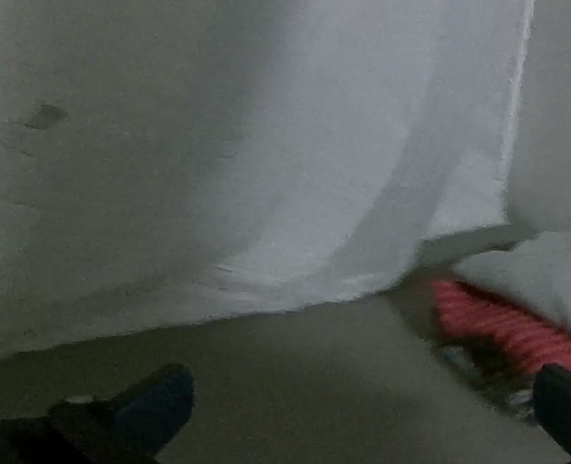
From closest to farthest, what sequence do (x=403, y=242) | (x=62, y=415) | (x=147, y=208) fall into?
(x=62, y=415)
(x=147, y=208)
(x=403, y=242)

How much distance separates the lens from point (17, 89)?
1.416 ft

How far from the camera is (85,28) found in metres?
0.433

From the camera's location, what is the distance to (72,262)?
529 mm

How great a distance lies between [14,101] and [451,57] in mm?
515

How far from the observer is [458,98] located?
2.151ft

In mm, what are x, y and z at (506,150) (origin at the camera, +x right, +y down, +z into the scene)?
(335, -127, 738)

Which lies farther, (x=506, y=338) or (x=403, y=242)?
(x=403, y=242)

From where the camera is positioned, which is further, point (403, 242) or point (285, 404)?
point (403, 242)

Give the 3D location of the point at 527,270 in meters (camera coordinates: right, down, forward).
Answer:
(0.253, 0.041, 0.503)

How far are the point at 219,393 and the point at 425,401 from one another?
0.674 ft

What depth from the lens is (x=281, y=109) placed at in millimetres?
554

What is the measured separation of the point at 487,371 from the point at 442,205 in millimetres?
310

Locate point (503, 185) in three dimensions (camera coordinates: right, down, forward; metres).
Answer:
(0.343, -0.076, 0.769)

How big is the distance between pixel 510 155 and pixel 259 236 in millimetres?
424

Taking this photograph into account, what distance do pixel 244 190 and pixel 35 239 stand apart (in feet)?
0.783

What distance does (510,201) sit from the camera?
774mm

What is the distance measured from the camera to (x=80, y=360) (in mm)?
522

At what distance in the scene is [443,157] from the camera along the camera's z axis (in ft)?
2.267

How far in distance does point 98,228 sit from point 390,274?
389 mm

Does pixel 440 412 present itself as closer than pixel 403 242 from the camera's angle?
Yes

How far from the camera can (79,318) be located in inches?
21.64

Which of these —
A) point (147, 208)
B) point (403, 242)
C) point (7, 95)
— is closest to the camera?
point (7, 95)
